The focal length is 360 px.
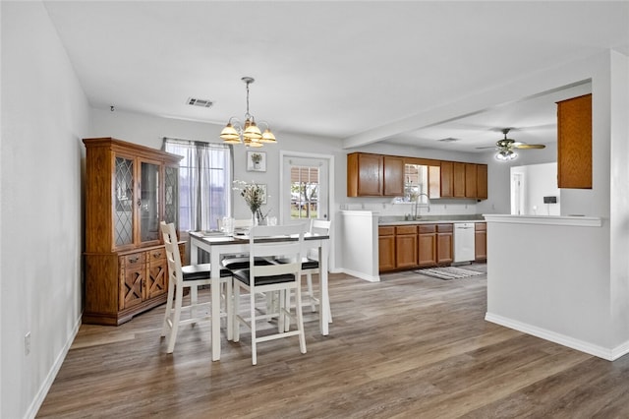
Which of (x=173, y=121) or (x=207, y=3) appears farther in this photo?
(x=173, y=121)

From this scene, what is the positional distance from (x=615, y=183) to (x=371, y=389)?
8.03ft

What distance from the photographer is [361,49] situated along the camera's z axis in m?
2.82

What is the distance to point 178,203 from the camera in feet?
15.7

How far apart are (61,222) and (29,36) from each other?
1323 millimetres

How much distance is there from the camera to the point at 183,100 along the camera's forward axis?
4141 mm

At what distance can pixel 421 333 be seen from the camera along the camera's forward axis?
3.31 m

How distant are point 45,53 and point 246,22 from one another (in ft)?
4.28

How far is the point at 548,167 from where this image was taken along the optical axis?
23.5 ft

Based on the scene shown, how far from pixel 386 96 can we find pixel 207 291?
3421mm

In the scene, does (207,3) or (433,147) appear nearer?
(207,3)

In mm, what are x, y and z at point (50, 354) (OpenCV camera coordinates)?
(-1746, 959, 2369)

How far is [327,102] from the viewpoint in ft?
13.9

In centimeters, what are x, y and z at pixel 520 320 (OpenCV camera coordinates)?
(197, 106, 342)

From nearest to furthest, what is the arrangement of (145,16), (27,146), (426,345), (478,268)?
(27,146)
(145,16)
(426,345)
(478,268)

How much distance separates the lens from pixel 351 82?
3557mm

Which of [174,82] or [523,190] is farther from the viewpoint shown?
[523,190]

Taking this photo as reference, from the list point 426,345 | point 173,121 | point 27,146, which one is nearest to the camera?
point 27,146

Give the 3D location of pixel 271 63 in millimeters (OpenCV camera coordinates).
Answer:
(-368, -1256, 3082)

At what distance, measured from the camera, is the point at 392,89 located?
376cm

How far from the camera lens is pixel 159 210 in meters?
4.30

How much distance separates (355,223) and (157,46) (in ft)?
13.4

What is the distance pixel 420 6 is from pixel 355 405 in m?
2.45
